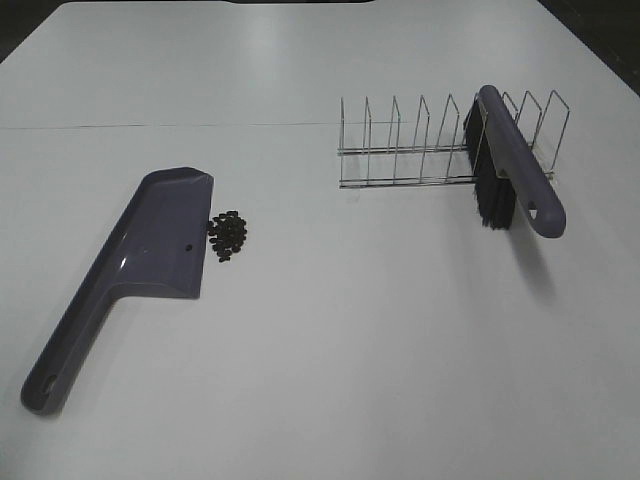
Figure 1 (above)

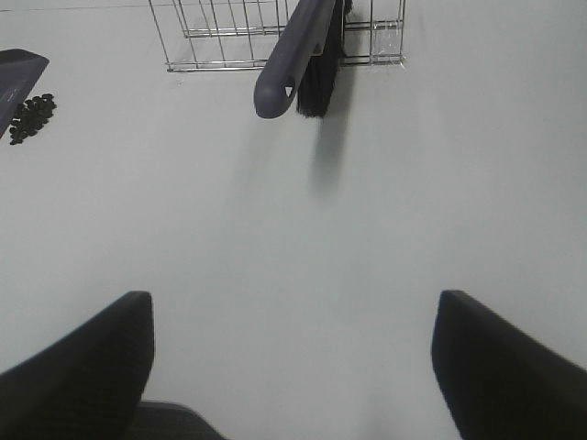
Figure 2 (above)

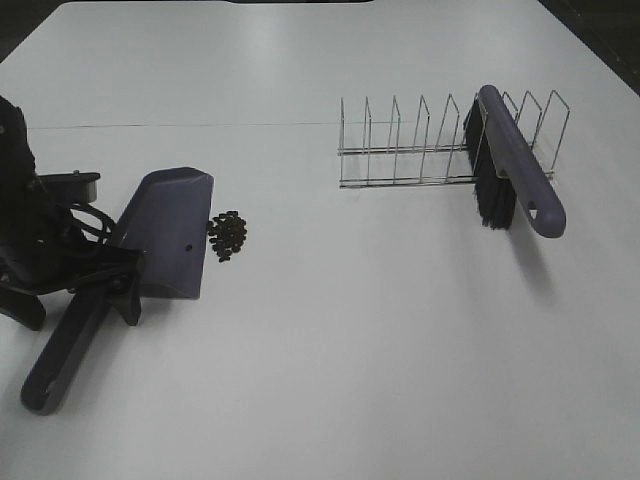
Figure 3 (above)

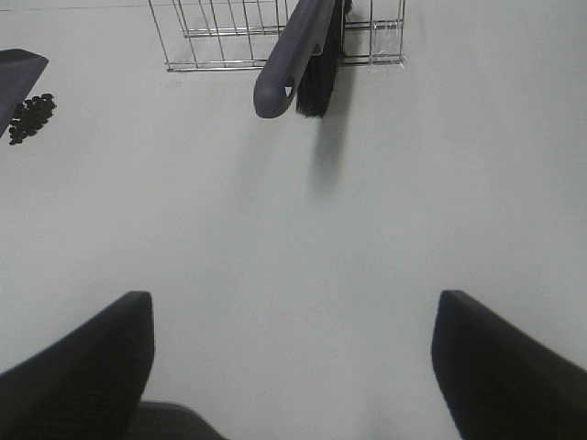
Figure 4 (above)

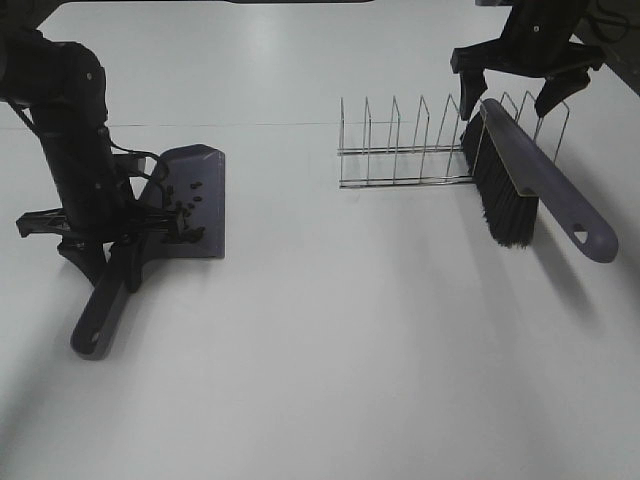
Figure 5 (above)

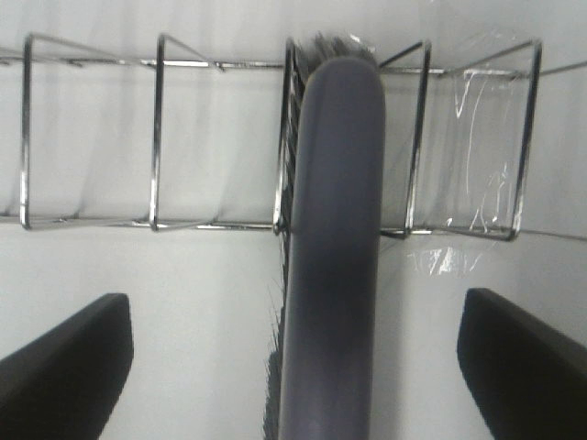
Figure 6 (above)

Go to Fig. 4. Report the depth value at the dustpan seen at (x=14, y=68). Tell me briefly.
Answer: Approximately 24.2 inches.
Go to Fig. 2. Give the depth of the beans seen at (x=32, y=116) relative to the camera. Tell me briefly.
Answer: Around 21.6 inches.
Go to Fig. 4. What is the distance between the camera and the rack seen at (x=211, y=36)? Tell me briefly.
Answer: Somewhere near 24.8 inches.
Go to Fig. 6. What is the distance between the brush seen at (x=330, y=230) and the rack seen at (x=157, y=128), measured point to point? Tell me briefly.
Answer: Just about 5.7 inches.
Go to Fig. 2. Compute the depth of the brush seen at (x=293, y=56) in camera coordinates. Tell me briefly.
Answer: Close to 13.9 inches.
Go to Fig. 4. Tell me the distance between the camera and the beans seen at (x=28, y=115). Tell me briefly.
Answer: Somewhere near 21.7 inches.
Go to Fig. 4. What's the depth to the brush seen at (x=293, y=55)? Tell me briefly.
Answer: It's about 14.0 inches away.
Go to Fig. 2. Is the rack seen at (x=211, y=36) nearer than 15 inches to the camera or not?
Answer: no
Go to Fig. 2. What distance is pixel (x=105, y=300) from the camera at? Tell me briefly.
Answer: Close to 15.2 inches.
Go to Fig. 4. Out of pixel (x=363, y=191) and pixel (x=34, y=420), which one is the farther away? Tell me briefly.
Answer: That's pixel (x=363, y=191).
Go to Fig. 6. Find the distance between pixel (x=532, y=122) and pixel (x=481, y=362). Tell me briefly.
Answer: approx 6.9 inches
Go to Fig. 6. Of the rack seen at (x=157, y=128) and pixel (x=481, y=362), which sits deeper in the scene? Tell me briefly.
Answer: I'd go with the rack seen at (x=157, y=128).
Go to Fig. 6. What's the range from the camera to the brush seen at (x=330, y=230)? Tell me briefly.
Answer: Somewhere near 5.5 inches.
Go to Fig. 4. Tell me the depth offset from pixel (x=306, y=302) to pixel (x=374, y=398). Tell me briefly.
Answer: Roughly -1.9 inches.
